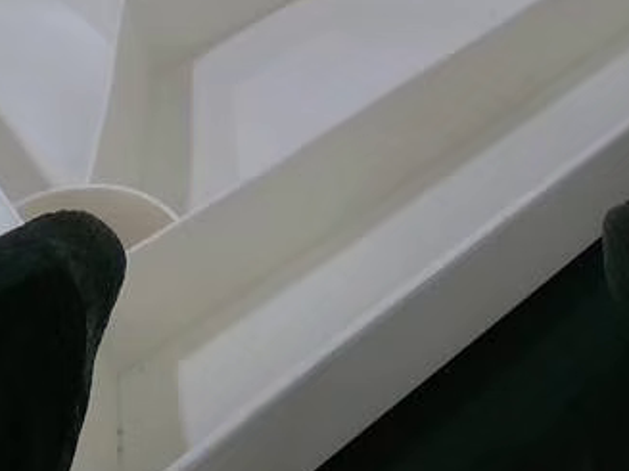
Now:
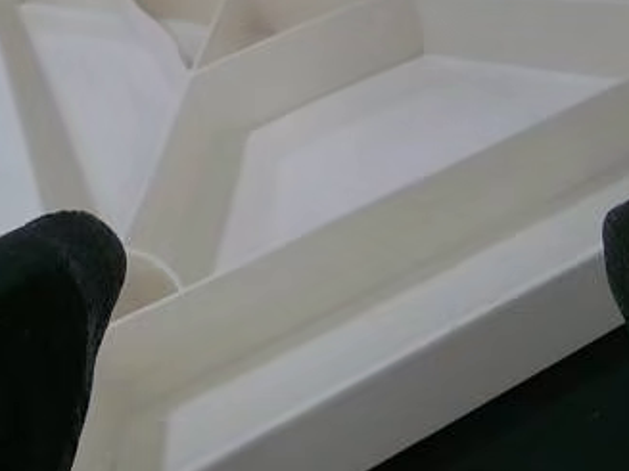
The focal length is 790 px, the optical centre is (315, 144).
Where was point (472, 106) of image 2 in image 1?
[426, 10]
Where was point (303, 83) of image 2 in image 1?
[242, 0]
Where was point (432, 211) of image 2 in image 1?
[417, 113]
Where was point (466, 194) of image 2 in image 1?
[450, 92]
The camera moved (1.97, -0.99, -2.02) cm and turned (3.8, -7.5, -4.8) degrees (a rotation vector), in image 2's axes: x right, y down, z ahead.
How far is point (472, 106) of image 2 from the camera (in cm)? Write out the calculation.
In image 1: (426, 10)
Lens distortion: small
Without the rotation = (426, 10) rotated by (-3.8, 7.5, 4.8) degrees = (541, 75)
Shift in x = 541 - 472 = 69 px
Pixels from centre = 541 - 315 = 226 px
Depth = (focal length · move right - pixels from centre · move ahead) / shift = (790 · 1.97 - 226 · (-2.02)) / 69 = (1556.3 - (-456.52)) / 69 = 2012.82 / 69 = 29.2 cm
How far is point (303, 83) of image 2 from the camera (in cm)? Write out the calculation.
In image 1: (242, 0)
Lens distortion: small
Without the rotation = (242, 0) rotated by (-3.8, 7.5, 4.8) degrees = (356, 53)
Shift in x = 356 - 303 = 53 px
Pixels from centre = 356 - 315 = 41 px
Depth = (focal length · move right - pixels from centre · move ahead) / shift = (790 · 1.97 - 41 · (-2.02)) / 53 = (1556.3 - (-82.82)) / 53 = 1639.12 / 53 = 30.9 cm
